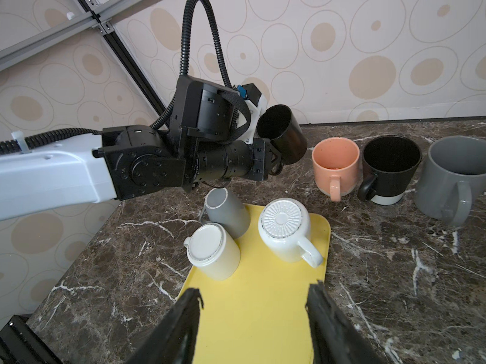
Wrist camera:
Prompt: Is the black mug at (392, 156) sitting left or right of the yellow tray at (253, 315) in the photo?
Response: right

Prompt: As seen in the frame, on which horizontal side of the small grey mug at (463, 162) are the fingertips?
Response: left

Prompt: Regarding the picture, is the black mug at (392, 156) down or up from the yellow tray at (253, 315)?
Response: up

